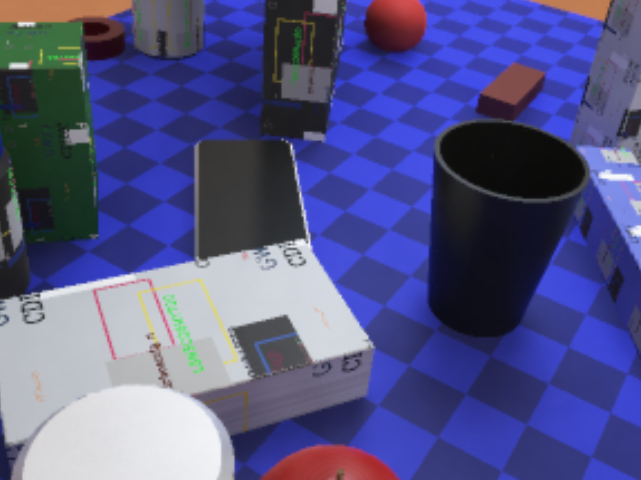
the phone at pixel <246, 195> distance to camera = 0.558 meters
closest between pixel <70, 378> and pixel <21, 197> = pixel <70, 378>
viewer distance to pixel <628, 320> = 0.485 meters
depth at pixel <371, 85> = 0.728 meters
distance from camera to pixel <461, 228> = 0.426 meters
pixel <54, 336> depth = 0.397 meters
